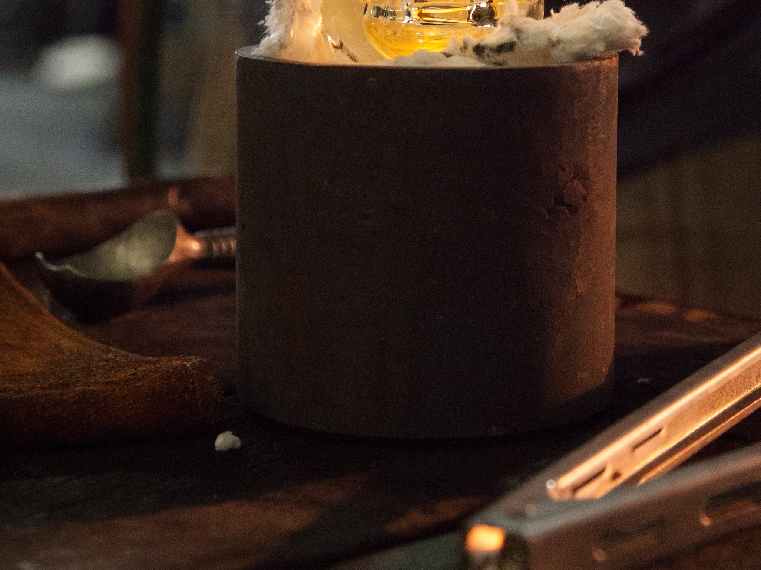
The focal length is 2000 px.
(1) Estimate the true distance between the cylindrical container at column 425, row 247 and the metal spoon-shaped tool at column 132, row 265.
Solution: 9.3 inches.
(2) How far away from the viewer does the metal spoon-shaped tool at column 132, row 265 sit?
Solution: 36.4 inches.
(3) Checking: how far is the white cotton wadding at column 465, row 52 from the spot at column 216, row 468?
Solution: 7.0 inches.
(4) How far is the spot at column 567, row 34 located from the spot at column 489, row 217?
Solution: 3.1 inches.
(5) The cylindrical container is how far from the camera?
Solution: 28.9 inches.
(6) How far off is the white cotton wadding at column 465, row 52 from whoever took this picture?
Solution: 29.5 inches.
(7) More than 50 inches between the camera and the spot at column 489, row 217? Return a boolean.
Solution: False
